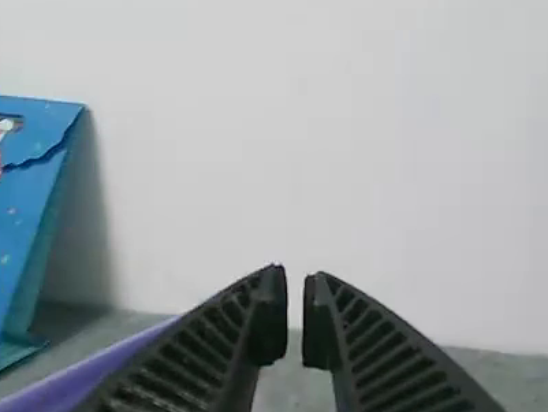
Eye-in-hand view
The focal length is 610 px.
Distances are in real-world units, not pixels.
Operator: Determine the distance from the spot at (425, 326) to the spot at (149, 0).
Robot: My estimate is 0.389 m.
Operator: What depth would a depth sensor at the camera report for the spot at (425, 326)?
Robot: Depth: 0.556 m.
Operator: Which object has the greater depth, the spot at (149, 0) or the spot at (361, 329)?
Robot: The spot at (149, 0) is the more distant one.
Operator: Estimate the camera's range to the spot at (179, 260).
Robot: Maybe 0.642 m.
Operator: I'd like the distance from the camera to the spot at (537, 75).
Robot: It's roughly 0.457 m from the lens.
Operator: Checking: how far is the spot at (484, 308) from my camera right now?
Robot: 0.529 m from the camera.
